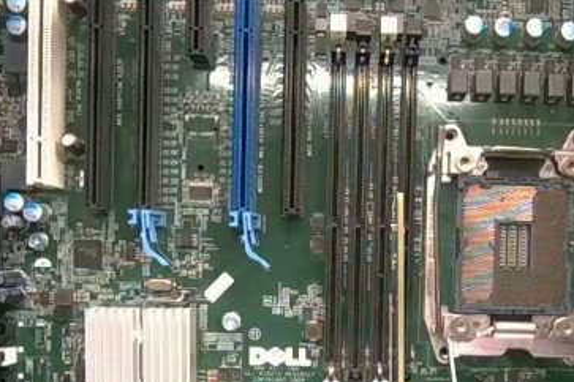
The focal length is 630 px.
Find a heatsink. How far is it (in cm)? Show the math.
Position in the image: (139, 348)
Edges: (86, 361), (195, 361)
Size in the image = 195 - 86 = 109 px
Physical size ≈ 4.6 cm
Depth = focal length · physical size / size in the image = 630 · 4.6 / 109 = 26.6 cm
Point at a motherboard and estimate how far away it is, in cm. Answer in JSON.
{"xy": [336, 218], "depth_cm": 26.8}
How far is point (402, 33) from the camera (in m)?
0.255
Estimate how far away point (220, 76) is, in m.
0.267
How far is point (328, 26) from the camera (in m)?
0.267
